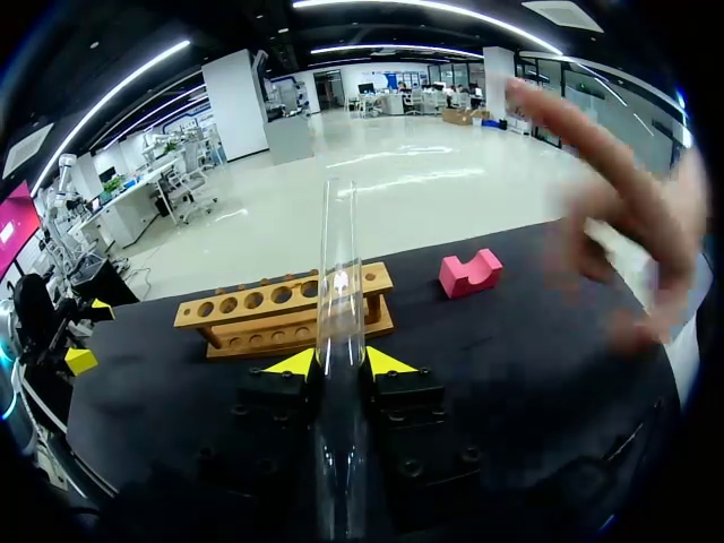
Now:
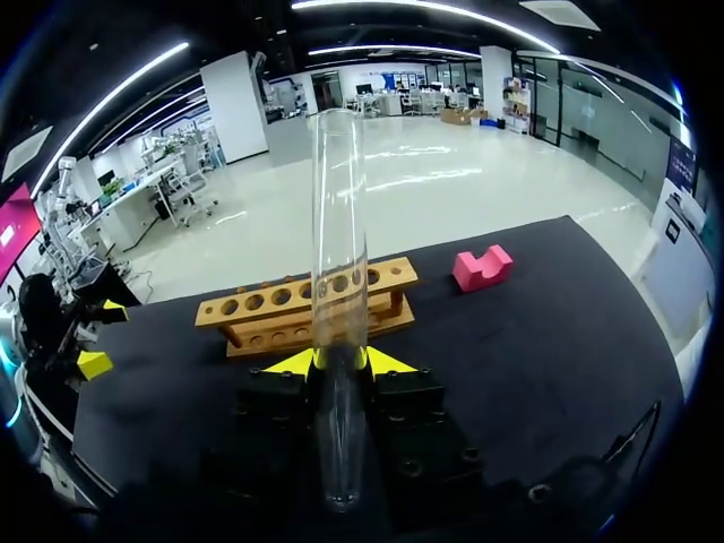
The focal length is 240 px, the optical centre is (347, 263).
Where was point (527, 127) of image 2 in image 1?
[529, 128]
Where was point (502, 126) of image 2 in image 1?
[504, 126]
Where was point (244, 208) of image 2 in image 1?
[244, 206]
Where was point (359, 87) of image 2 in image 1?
[361, 86]
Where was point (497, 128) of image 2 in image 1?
[499, 129]
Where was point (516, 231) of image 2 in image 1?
[509, 234]
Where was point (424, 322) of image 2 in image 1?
[405, 329]
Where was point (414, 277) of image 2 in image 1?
[389, 284]
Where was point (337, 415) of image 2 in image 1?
moved
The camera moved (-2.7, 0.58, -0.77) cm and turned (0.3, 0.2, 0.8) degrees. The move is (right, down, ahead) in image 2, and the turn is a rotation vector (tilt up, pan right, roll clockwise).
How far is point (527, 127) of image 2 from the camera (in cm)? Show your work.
Match in image 1: (529, 128)
Lens distortion: too large to triangulate
Estimated depth ~ 383.8 cm
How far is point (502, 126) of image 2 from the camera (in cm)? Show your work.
Match in image 1: (504, 126)
Lens distortion: too large to triangulate
Estimated depth ~ 428.6 cm
